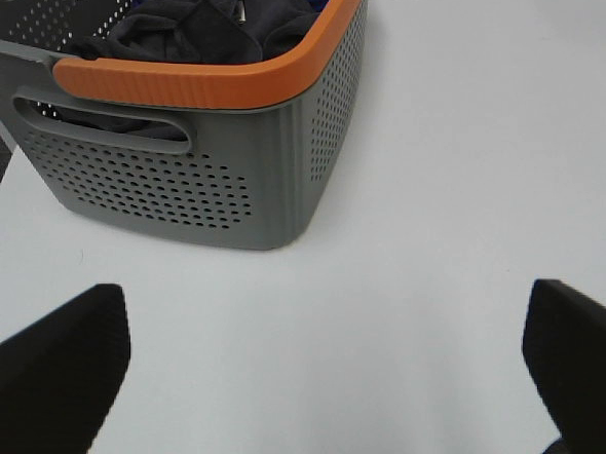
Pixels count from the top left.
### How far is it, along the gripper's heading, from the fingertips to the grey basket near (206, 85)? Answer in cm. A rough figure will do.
Approximately 17 centimetres

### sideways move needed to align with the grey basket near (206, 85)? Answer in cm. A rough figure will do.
Left by 6 centimetres

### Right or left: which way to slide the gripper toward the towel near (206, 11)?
Left

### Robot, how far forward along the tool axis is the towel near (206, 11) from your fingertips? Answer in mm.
Approximately 382 millimetres

